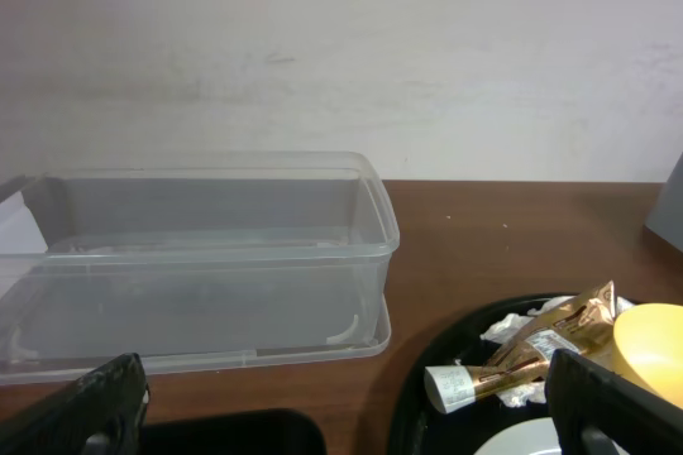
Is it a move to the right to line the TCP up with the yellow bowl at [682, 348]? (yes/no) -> yes
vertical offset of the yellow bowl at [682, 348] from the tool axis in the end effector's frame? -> down: 5.9 inches
